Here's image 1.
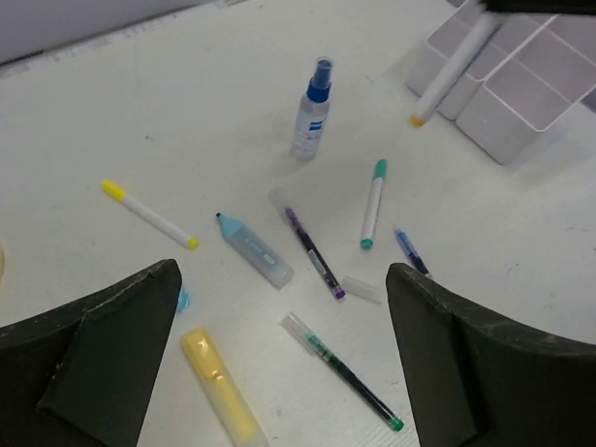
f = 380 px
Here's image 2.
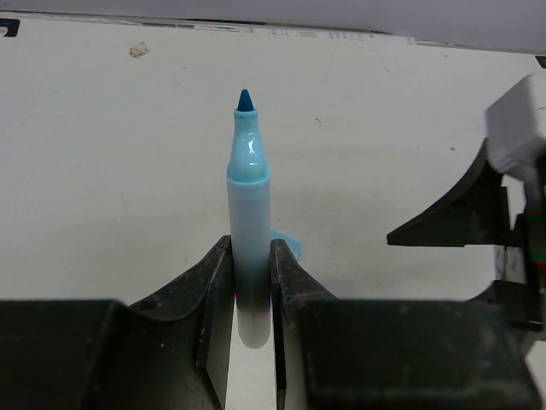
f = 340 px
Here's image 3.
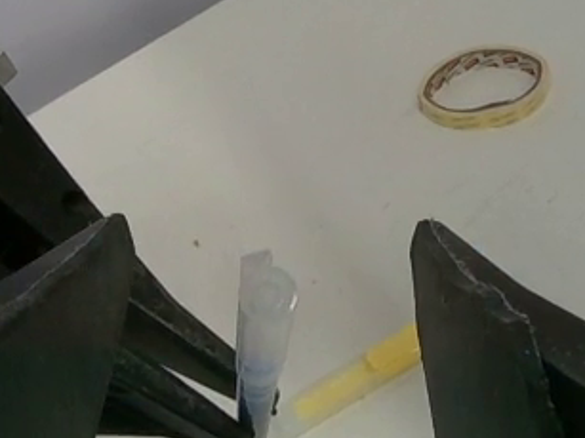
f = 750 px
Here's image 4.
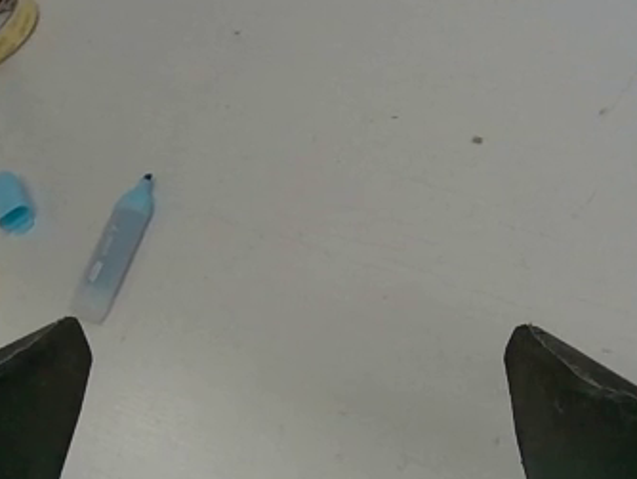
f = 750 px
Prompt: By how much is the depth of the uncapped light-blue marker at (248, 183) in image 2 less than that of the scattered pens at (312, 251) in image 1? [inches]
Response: 11.6

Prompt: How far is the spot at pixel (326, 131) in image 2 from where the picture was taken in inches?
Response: 18.1

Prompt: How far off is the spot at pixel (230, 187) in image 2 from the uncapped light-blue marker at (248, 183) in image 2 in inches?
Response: 0.3

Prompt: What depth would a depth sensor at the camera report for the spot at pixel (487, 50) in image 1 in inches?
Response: 21.2

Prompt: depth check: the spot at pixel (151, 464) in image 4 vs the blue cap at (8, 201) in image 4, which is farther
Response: blue cap at (8, 201) in image 4

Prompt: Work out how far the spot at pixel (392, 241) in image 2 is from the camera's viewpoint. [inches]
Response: 11.3

